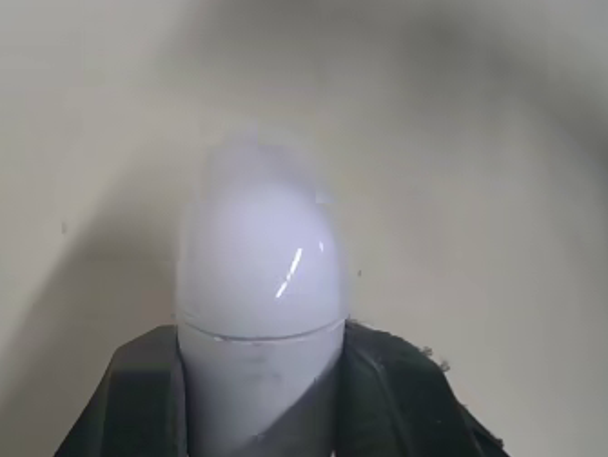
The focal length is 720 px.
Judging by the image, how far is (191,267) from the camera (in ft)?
0.26

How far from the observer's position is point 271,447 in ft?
0.26

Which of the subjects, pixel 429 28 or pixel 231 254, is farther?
pixel 429 28

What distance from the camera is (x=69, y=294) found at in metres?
0.13

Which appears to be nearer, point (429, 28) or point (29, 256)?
point (29, 256)

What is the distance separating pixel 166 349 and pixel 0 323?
0.05 metres

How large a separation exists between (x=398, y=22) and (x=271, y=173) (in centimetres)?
22.9

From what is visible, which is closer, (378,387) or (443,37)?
(378,387)

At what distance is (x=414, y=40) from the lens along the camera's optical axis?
29.7 cm

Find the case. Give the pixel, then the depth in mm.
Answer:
(258, 354), 76 mm

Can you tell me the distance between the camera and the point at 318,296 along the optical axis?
0.259 feet

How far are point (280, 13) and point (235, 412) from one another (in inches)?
7.51

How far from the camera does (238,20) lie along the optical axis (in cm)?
22.6

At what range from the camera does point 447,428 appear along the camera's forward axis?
0.230ft

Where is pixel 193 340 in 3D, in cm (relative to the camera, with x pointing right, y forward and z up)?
(-1.2, 7.8, -1.2)

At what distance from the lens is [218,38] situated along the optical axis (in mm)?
213

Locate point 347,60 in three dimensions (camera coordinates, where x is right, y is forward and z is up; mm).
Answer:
(14, 256, 57)
